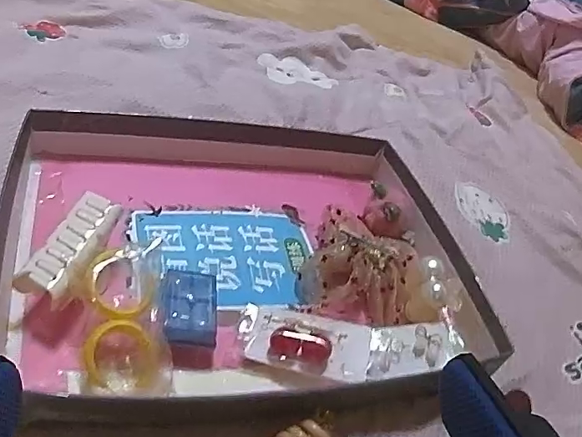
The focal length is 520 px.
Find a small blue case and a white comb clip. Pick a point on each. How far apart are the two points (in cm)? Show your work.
Small blue case: pixel (189, 312), depth ≈ 26.9 cm
White comb clip: pixel (66, 247), depth ≈ 26.5 cm
Offset in the image plane ≈ 7.4 cm
Depth offset = 26.9 - 26.5 = 0.4 cm
Total distance = √(offset in the image plane² + depth offset²) = √(7.4² + 0.4²) = 7.4 cm
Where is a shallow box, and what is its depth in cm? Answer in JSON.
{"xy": [424, 230], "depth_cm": 38.2}
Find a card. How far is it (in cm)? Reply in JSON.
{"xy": [300, 346], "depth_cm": 27.3}
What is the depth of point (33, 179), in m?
0.354
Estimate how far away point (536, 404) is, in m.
0.287
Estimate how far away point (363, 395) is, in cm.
25.3
